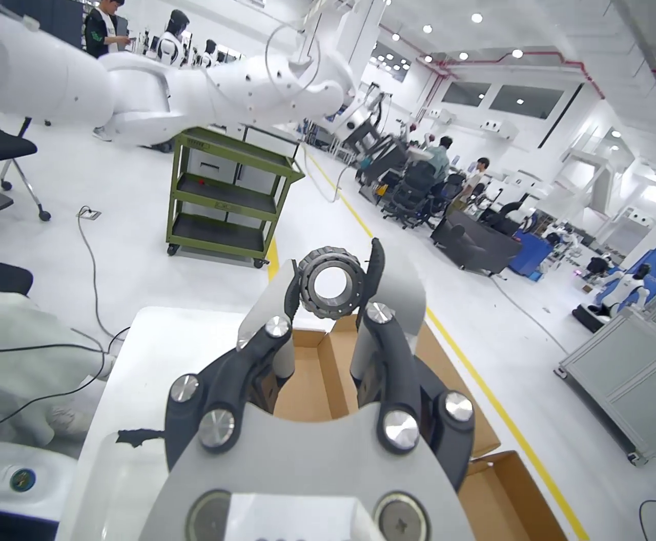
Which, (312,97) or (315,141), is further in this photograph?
(315,141)

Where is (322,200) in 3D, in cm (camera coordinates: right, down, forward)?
(3.8, -86.0, 355.7)

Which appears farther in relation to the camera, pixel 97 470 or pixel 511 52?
pixel 511 52

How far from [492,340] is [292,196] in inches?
108.51

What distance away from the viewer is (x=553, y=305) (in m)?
3.77

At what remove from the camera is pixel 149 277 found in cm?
142.4

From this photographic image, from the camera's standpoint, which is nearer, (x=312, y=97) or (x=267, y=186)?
(x=312, y=97)

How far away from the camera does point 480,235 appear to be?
10.942 feet

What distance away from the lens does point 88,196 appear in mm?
1795

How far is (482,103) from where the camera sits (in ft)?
18.58

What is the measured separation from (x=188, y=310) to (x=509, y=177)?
4.56 meters

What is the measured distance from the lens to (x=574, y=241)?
15.587ft

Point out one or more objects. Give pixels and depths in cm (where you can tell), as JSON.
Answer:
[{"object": "bearing ring", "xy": [332, 286]}, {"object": "open boxes", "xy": [307, 378], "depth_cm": 58.1}]

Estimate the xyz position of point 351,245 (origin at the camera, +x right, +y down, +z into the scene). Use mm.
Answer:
(355, -166, 2750)

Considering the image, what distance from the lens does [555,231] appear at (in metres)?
4.55

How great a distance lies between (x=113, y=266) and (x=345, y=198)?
3.32 m

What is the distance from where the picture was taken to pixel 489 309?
2776 millimetres

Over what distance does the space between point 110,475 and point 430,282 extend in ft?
9.43
